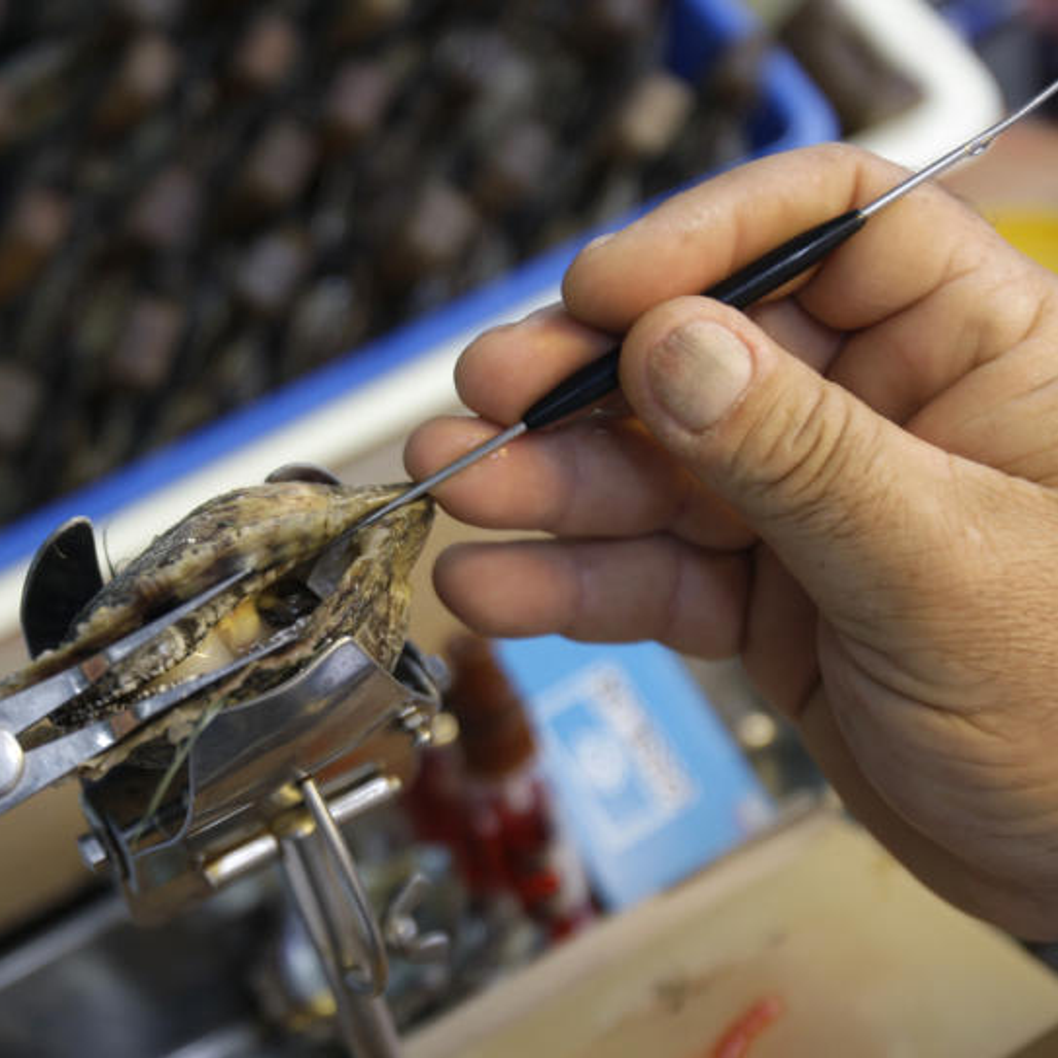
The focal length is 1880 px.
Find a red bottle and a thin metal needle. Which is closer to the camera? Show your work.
Red bottle: at (494, 796), depth ~ 39.5 cm
Thin metal needle: at (965, 150), depth ~ 25.0 cm
Comparison: 25.0 < 39.5
Closer: thin metal needle
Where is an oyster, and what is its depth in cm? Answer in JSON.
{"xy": [246, 609], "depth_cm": 25.5}
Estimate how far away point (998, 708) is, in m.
0.269
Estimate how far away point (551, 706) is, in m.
0.409
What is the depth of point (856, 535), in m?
0.257
